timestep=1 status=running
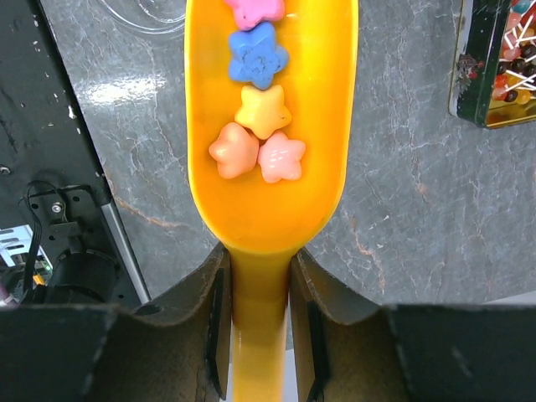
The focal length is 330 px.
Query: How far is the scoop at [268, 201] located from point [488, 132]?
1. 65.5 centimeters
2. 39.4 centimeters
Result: 2
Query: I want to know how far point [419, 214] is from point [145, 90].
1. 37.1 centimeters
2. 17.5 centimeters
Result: 1
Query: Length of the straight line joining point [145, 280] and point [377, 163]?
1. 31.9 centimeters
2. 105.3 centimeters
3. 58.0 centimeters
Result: 1
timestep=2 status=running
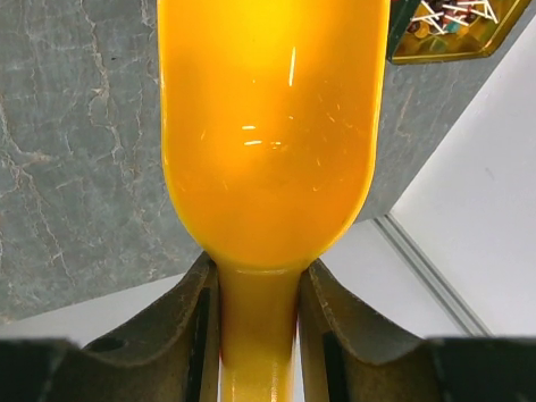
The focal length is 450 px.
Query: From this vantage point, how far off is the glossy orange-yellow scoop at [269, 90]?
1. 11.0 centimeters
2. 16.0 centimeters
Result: 1
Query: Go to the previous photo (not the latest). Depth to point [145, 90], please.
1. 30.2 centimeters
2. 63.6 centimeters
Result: 1
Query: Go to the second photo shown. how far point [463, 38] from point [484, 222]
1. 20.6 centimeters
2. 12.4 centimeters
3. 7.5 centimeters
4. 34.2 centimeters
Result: 4
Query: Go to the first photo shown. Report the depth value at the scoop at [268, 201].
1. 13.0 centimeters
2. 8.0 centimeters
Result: 1
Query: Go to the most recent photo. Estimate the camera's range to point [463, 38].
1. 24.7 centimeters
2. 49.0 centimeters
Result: 2
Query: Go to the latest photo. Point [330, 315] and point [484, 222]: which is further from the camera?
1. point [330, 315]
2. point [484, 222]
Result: 2
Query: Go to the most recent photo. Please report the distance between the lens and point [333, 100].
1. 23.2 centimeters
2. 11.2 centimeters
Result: 2
